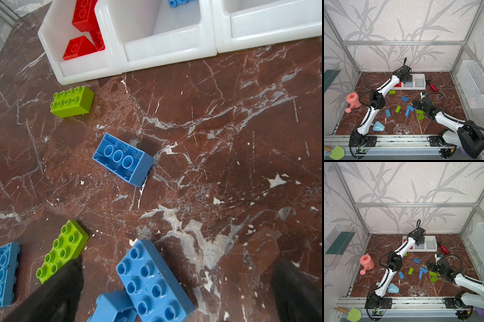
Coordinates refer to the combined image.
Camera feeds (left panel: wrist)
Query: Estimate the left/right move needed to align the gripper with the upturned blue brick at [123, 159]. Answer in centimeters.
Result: About 5.0 cm left.
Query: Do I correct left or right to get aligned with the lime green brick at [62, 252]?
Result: Confirmed: left.
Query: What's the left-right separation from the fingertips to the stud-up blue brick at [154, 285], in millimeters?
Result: Just about 13 mm left.
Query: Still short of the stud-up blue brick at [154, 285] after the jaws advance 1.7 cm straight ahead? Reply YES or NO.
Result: YES.
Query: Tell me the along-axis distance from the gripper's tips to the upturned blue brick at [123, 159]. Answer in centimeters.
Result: Approx. 13.2 cm.
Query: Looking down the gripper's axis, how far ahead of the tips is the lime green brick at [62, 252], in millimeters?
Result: Around 94 mm to go.
